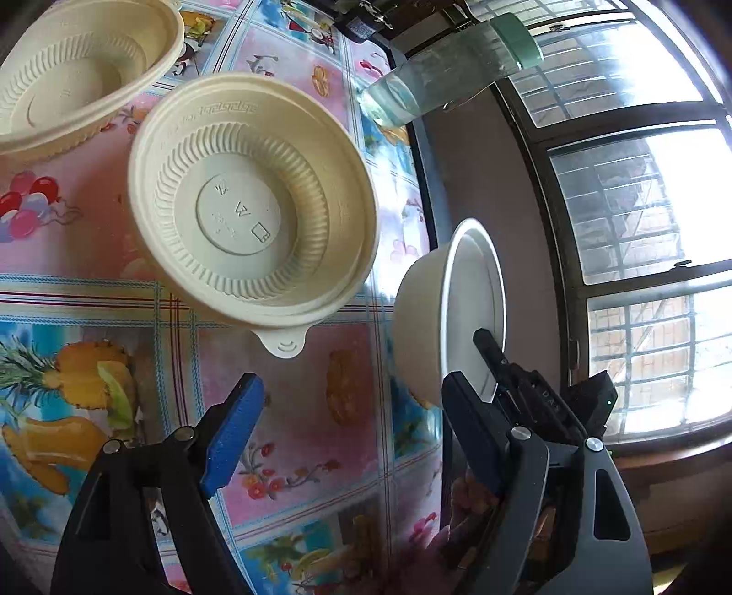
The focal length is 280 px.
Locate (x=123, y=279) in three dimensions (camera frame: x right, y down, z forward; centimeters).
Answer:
(-11.1, -1.0, 10.4)

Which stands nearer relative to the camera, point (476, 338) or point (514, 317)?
point (476, 338)

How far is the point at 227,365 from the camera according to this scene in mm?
139

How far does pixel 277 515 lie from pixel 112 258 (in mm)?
178

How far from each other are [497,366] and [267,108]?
10.02 inches

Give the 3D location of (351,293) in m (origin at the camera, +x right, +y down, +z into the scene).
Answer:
(0.000, -0.003, 0.144)

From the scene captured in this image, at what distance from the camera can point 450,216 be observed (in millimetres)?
352

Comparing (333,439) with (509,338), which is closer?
(333,439)

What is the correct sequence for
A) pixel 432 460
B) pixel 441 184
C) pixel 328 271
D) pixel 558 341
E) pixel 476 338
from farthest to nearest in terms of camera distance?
pixel 558 341
pixel 441 184
pixel 432 460
pixel 476 338
pixel 328 271

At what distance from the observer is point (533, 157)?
826 millimetres

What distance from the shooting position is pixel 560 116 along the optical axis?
79.5 cm

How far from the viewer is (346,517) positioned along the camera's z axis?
17.4 centimetres

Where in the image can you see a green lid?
[517,42]

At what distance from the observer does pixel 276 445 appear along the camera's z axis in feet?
0.494

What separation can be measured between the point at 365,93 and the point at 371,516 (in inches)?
17.15

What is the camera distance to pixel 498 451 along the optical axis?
0.064 metres

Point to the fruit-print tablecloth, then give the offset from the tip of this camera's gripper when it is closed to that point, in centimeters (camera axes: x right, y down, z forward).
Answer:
(293, 440), offset (-3.7, 5.3, 2.8)

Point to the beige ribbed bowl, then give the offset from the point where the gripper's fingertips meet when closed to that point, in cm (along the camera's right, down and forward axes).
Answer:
[251, 200], offset (-6.3, -9.7, 3.1)

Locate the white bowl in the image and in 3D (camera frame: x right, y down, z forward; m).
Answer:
(423, 315), at (0.041, 0.009, 0.157)

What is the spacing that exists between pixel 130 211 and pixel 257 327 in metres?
0.068

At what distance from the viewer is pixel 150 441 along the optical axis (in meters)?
0.101
